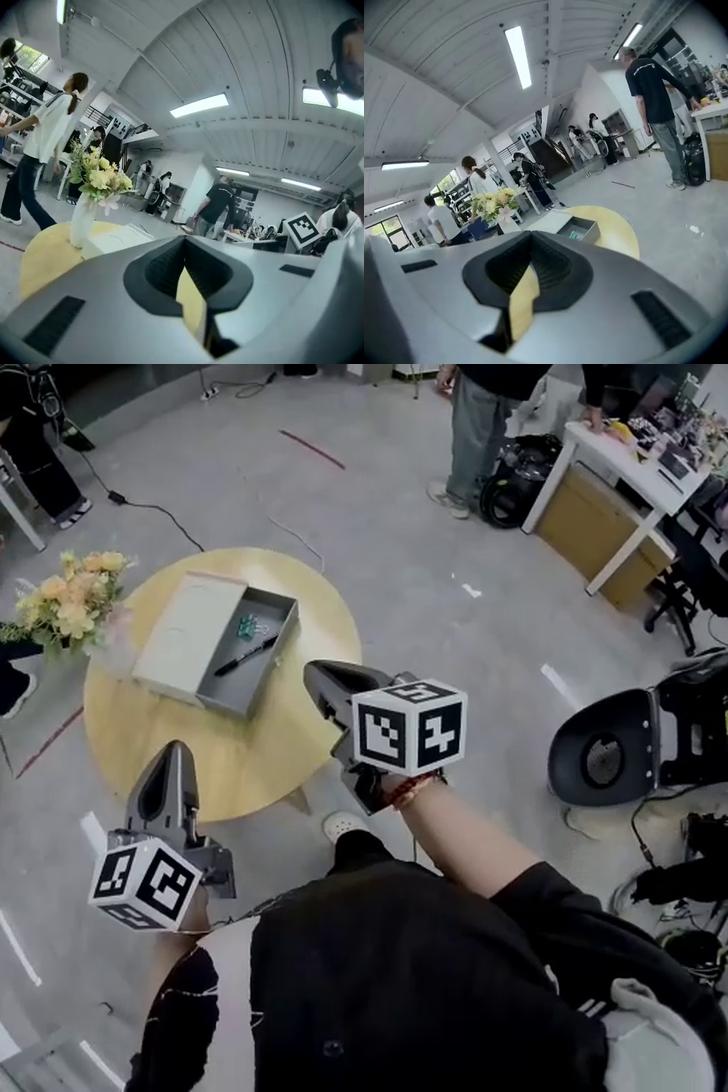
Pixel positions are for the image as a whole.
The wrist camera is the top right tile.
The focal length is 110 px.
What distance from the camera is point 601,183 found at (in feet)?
7.81

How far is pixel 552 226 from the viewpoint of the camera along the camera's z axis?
1.273 ft

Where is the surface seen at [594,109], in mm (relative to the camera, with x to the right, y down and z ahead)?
(1663, -2347, 3015)

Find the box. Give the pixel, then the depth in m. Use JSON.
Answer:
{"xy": [579, 230], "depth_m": 0.384}

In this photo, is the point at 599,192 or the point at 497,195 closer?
the point at 497,195

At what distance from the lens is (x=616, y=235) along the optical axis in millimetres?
289

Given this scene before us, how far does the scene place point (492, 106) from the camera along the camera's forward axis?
2.04 m

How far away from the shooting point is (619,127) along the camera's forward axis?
8.301 ft

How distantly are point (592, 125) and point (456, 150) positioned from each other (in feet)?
13.82

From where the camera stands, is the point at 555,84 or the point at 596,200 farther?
the point at 555,84

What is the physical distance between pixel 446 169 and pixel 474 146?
62.19 inches

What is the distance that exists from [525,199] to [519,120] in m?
2.53

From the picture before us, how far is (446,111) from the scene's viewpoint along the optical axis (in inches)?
50.32

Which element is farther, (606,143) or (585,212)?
(606,143)

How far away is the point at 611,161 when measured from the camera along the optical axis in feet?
9.51

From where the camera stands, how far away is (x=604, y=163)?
10.392 feet

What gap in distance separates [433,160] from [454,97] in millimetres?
2122

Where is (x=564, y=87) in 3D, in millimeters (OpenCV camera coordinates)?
(666, -2913, 2645)
